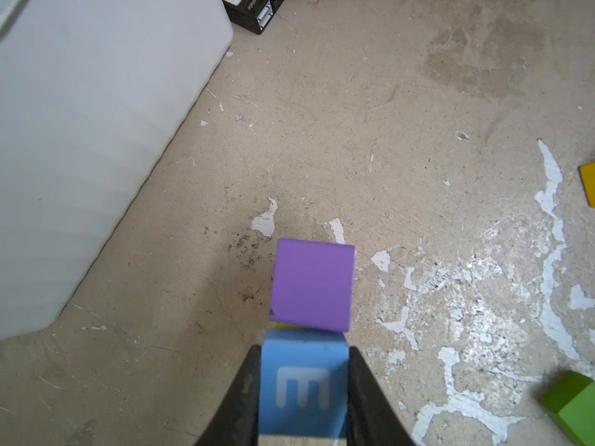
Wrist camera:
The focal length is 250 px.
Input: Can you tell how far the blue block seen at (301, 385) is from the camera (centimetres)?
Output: The depth is 8 cm.
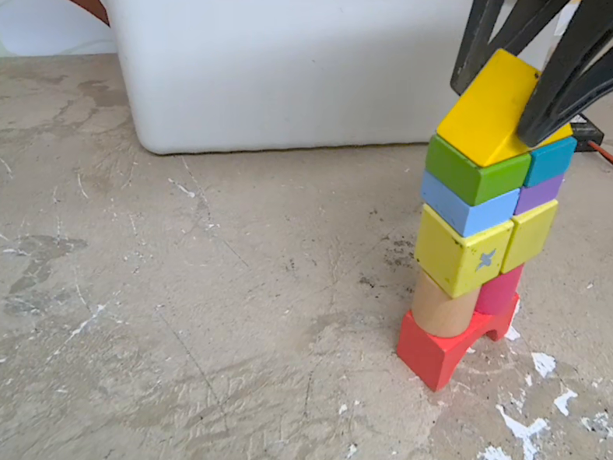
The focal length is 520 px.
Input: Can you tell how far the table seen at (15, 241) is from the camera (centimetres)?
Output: The depth is 33 cm.
